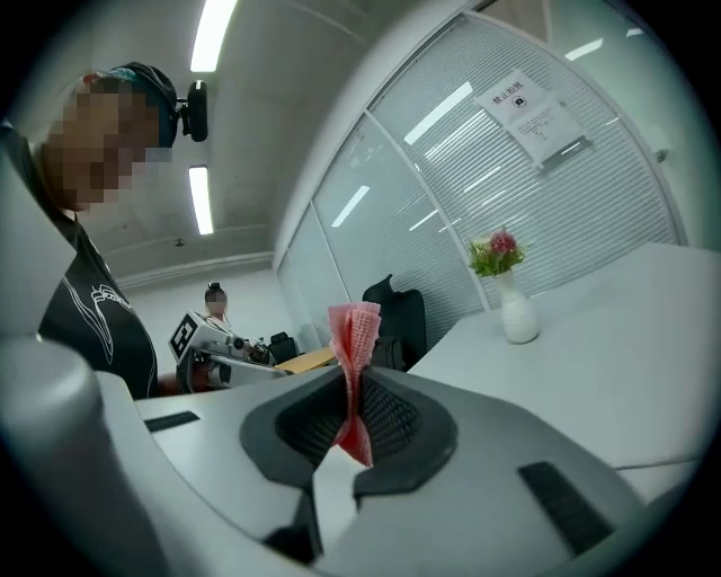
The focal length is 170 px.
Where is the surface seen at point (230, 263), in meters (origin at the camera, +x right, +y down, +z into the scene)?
(-2.632, -0.437, 3.086)

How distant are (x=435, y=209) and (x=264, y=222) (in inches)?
152.08

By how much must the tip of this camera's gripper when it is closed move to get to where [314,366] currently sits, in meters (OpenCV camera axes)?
(-0.326, 0.620, 1.174)

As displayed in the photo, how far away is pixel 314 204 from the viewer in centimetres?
201.8

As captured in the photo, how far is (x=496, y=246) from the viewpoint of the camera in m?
0.363

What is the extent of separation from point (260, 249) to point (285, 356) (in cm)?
252.2

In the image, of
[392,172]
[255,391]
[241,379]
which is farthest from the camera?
[392,172]

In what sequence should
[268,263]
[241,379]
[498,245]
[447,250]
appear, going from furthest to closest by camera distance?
[268,263] → [447,250] → [498,245] → [241,379]

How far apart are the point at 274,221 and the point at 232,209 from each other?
91.8 cm

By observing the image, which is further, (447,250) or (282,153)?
(282,153)

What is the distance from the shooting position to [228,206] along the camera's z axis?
2.751 metres

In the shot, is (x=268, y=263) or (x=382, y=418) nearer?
(x=382, y=418)

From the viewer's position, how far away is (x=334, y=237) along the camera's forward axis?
5.987ft

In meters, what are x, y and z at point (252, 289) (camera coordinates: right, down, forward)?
(-2.297, 0.114, 3.459)

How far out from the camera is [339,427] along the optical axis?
0.089 meters

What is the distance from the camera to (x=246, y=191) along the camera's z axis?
2673 millimetres

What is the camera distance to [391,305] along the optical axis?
119.6 cm

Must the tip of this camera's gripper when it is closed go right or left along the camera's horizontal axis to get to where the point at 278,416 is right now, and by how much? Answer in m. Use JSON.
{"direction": "left", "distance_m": 0.022}

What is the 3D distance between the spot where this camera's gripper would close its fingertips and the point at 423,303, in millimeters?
908

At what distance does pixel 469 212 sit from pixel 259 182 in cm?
340.3

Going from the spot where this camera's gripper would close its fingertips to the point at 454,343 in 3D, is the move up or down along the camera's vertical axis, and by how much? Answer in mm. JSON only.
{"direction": "down", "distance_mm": 187}

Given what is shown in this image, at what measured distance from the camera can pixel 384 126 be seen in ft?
3.489

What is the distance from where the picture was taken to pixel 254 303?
132.42 inches

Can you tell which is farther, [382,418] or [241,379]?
[241,379]

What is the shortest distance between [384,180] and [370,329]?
1.392m

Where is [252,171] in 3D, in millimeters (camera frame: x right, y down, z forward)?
(-1813, -1975, 2405)

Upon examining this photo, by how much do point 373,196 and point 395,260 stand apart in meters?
0.573
